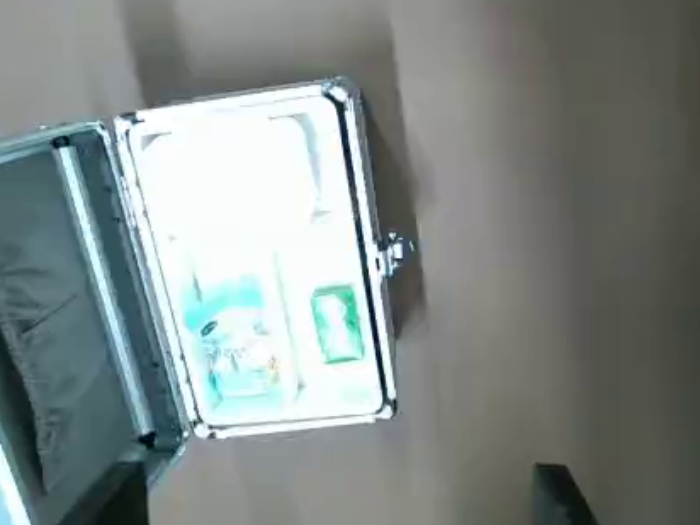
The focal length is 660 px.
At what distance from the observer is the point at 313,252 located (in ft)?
1.628

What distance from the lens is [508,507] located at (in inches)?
26.42

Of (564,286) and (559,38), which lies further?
(564,286)

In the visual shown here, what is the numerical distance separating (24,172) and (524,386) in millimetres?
460

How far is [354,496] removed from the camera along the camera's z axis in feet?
2.225

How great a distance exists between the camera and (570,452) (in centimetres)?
64.7

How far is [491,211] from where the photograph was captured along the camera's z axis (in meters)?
0.576

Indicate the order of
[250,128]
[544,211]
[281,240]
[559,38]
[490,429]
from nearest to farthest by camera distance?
[250,128] < [281,240] < [559,38] < [544,211] < [490,429]

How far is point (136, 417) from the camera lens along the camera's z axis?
50.5 cm

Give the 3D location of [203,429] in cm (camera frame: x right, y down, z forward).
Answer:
(-11.7, 13.3, 53.2)

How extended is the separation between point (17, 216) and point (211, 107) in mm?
141

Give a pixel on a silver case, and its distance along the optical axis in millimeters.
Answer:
[199,287], 512 millimeters

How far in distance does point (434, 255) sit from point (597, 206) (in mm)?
149

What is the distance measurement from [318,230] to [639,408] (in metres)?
0.373

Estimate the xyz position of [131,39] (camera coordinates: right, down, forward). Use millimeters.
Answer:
(-180, -184, 551)

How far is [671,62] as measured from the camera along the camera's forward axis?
0.526 metres

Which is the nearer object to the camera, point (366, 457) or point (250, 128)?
point (250, 128)

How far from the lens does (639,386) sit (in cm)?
62.0
